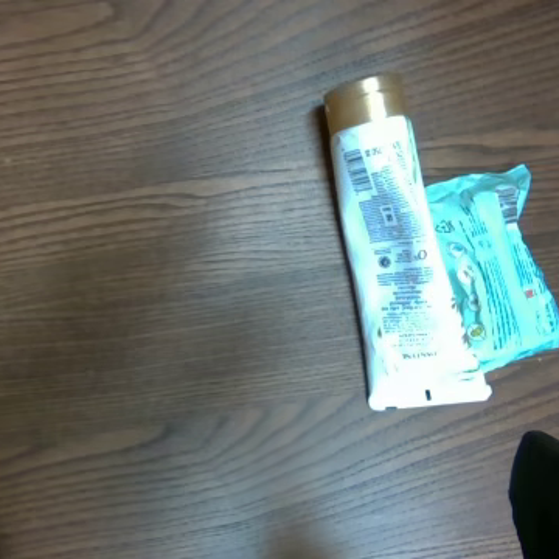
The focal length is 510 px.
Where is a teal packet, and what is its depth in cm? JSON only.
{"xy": [505, 303], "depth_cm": 31.8}
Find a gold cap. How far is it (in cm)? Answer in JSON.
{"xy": [364, 101], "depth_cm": 29.4}
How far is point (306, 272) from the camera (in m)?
0.344
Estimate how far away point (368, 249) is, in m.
0.317
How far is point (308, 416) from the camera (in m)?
0.352
